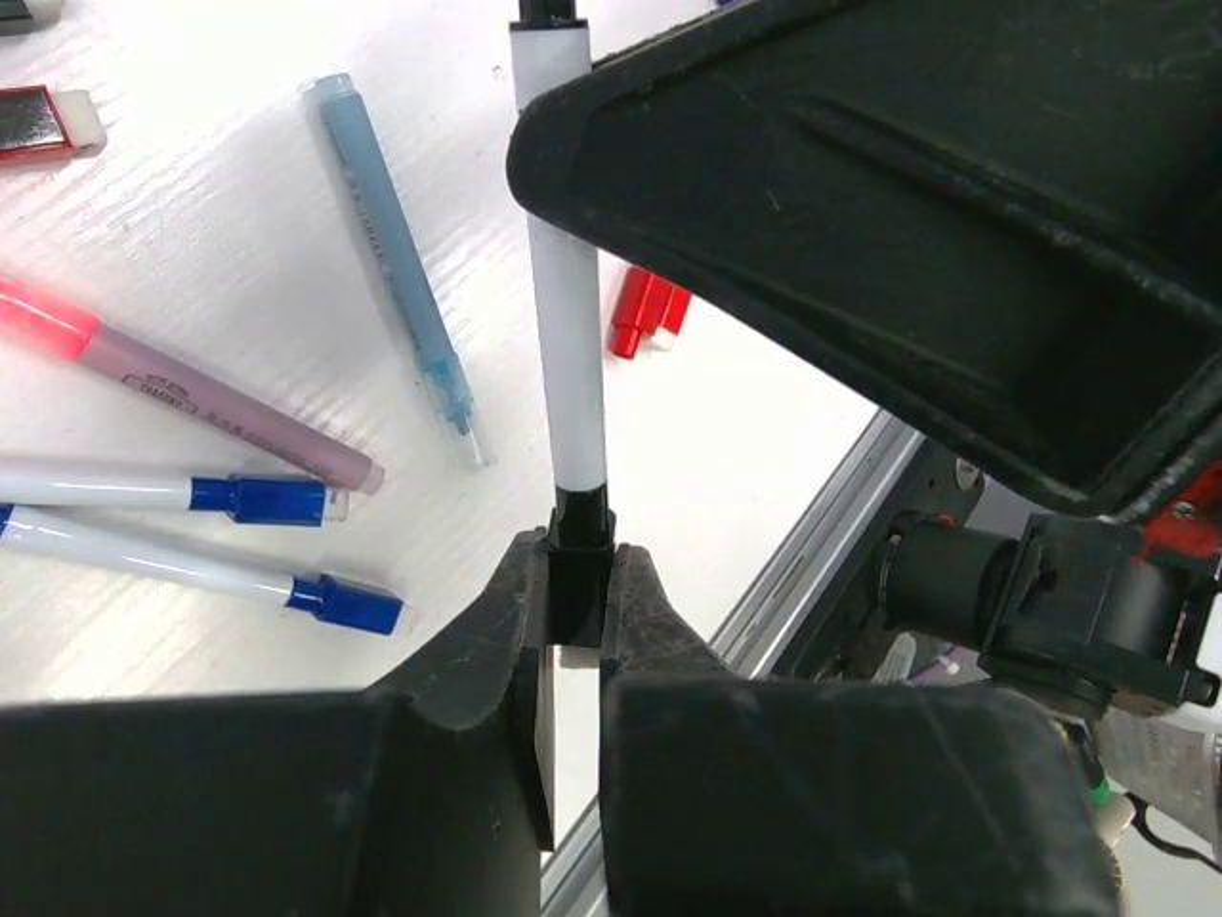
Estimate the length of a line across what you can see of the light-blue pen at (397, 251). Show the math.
Actual size ~ 12.1 cm
Edges: (328, 78), (482, 462)
Size in the image = sqrt((482 - 328)**2 + (462 - 78)**2) = 414 px
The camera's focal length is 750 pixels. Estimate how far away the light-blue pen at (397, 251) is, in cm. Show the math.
Depth = focal length * actual size / size in the image = 750 * 12.1 / 414 = 21.9 cm
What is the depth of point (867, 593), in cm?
40.9
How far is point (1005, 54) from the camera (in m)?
0.072
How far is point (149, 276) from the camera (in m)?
0.183
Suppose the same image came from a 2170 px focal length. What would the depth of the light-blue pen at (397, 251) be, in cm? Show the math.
Depth = focal length * actual size / size in the image = 2170 * 12.1 / 414 = 63.4 cm
